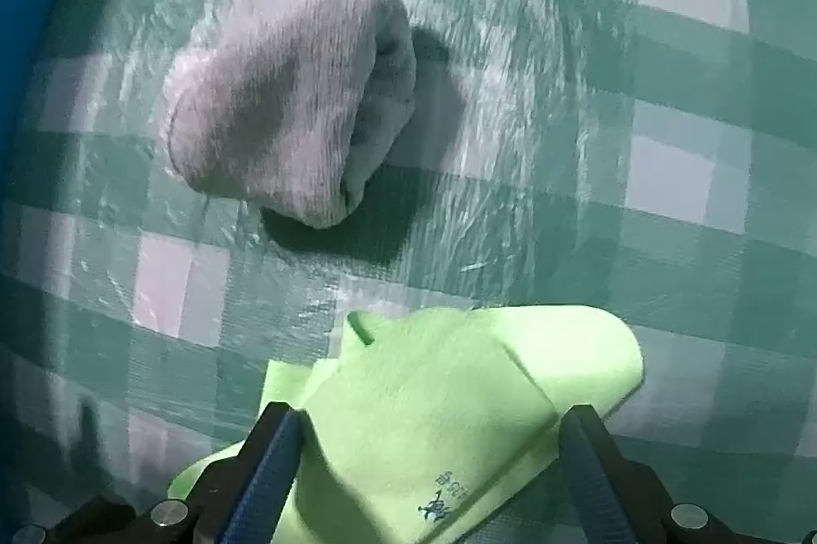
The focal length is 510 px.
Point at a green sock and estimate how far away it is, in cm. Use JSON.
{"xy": [441, 439], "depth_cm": 11.1}
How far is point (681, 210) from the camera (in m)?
0.121
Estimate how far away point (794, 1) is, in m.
0.110
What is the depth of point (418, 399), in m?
0.110
